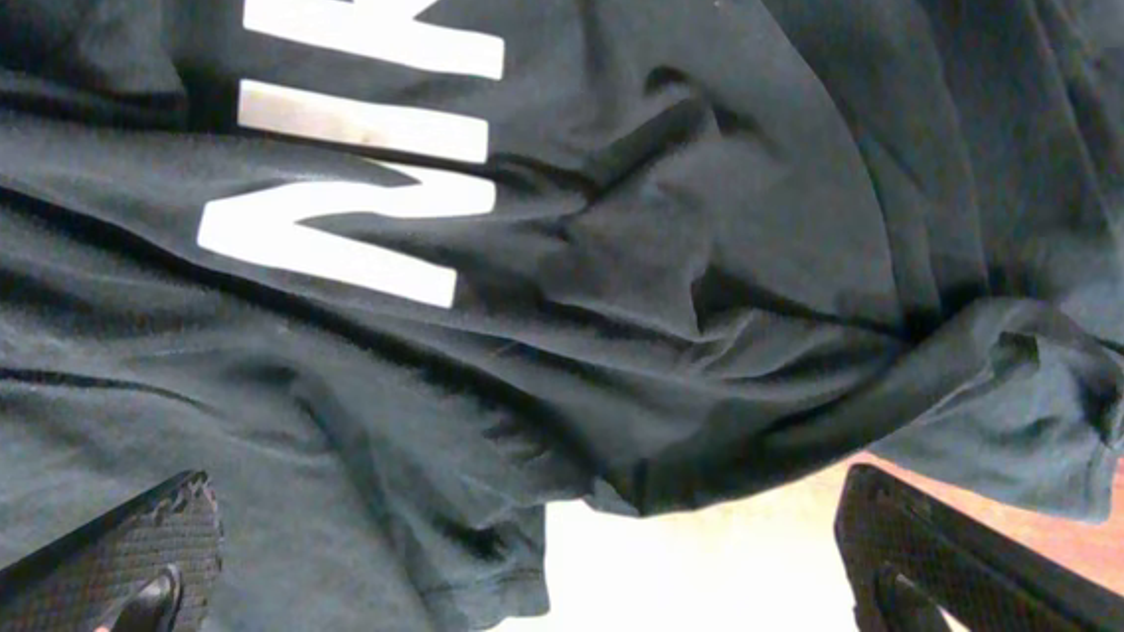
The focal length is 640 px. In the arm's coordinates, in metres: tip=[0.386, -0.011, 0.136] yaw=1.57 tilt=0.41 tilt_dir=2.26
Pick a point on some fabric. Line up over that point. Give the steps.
Fabric: pixel (441, 224)
Where the gripper would land: (401, 293)
Offset right in the image ≈ 0.016 m
Offset up in the image ≈ 0.024 m
Image right, in the arm's axes = (cos(yaw), sin(yaw)) = (cos(1.57), sin(1.57)) = (0.001, 1.000)
Image up, in the arm's axes = (-sin(yaw), cos(yaw)) = (-1.000, 0.001)
Move = offset right × image right + offset up × image up = 0.016 × (0.001, 1.000) + 0.024 × (-1.000, 0.001) = (-0.024, 0.016) m
Target = tip + move = (0.386, -0.011) + (-0.024, 0.016) = (0.362, 0.005) m
Length of the move = √((-0.024)² + 0.016²) = 0.029 m
Lined up already (within 0.02 m)? 0.029 ≥ 0.02, so no
